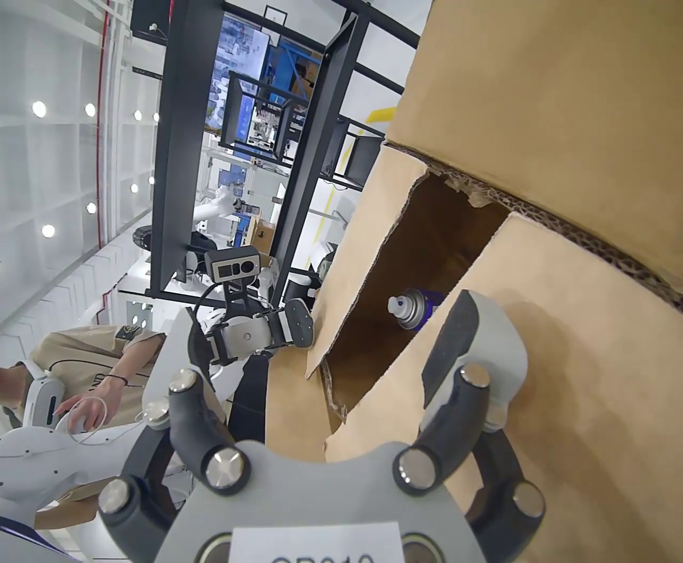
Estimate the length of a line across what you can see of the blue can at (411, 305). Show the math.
Actual size ≈ 4.1 cm
Edge pixels: (397, 322), (424, 290)
Size in the image = sqrt((424 - 397)^2 + (322 - 290)^2) = 42 px
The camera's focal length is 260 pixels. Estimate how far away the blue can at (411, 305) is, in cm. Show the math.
Distance from the camera = focal length * actual size / size in the image = 260 * 4.1 / 42 = 25.4 cm
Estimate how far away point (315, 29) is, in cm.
278.8
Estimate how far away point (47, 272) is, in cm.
355.4
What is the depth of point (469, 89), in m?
0.153
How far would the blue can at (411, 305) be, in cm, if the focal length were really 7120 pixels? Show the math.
Distance from the camera = focal length * actual size / size in the image = 7120 * 4.1 / 42 = 695.0 cm
